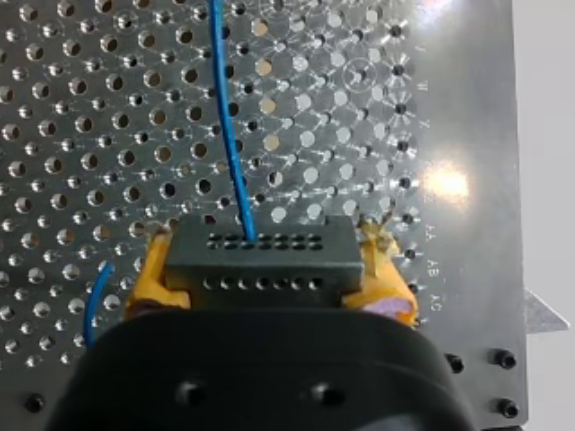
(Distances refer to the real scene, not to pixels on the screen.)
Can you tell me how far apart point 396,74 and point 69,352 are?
0.812 feet

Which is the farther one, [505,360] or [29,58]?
[505,360]

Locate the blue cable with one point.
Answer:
(227,117)

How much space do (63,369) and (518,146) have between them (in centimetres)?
29.4

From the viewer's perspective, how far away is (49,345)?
0.316 metres

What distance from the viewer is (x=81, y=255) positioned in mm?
310

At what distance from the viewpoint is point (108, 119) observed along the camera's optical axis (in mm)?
301

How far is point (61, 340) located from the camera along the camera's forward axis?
1.030 feet

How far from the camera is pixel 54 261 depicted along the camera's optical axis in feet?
1.014

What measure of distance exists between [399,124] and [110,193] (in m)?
0.168

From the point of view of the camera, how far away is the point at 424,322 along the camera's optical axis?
0.319 m

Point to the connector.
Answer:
(261, 250)

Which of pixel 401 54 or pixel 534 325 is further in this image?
pixel 534 325

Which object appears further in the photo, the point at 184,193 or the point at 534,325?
the point at 534,325

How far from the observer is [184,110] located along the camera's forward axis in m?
0.302

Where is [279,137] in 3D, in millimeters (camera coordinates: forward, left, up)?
(305, 5, 44)

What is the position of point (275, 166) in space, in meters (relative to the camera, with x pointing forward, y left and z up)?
(0.307, 0.007, 0.028)

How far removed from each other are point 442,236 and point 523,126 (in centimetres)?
7.7

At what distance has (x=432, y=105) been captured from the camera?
30.6cm
